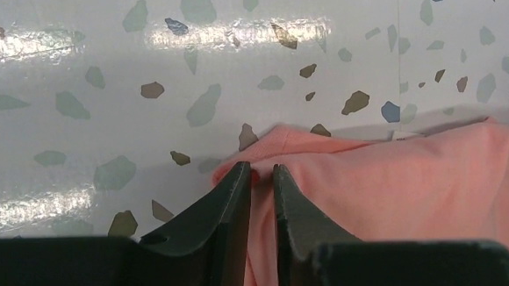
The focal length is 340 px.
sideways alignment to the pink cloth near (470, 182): 11.4 cm to the right
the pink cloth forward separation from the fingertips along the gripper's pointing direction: 1.6 cm
